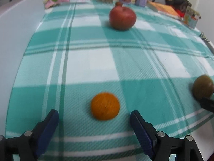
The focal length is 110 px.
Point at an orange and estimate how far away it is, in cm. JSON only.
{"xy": [105, 106], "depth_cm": 10.6}
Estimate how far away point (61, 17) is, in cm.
30.1
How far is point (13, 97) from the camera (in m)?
0.132
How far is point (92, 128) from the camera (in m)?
0.113
